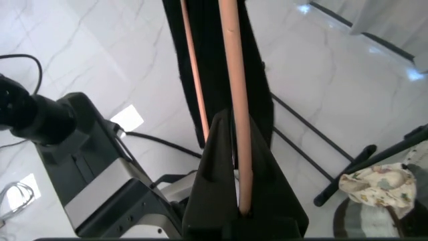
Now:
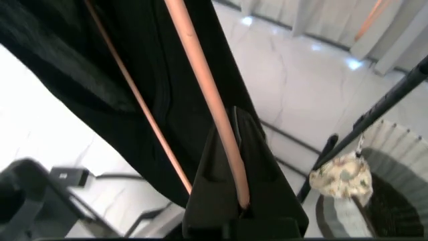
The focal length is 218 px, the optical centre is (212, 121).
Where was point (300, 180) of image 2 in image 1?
[325, 182]
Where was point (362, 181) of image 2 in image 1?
[403, 194]
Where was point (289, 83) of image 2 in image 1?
[335, 82]
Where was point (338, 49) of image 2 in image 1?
[400, 56]
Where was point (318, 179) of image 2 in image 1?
[350, 182]
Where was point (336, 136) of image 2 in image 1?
[374, 147]
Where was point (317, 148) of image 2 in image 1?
[350, 154]
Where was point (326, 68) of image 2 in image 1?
[380, 74]
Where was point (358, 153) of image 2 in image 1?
[404, 165]
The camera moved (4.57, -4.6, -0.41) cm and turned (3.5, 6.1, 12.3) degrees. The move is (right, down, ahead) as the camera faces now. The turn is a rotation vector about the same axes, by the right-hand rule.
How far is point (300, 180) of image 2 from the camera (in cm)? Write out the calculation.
Same point in image 1: (325, 182)
Lens distortion: small
Corrected for the turn = (325, 182) rotated by (-3.5, -6.1, -12.3) degrees = (310, 171)
Shift in x = 310 - 300 = 10 px
Pixels from centre = 310 - 212 = 98 px
Depth = (focal length · move right - pixels from centre · move ahead) / shift = (218 · 4.57 - 98 · (-0.41)) / 10 = (996.26 - (-40.18)) / 10 = 1036.44 / 10 = 103.6 cm
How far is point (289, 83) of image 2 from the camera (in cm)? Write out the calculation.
Same point in image 1: (335, 82)
Lens distortion: small
Corrected for the turn = (335, 82) rotated by (-3.5, -6.1, -12.3) degrees = (296, 76)
Shift in x = 296 - 289 = 7 px, too small to triangulate
Depth ≈ 129.9 cm
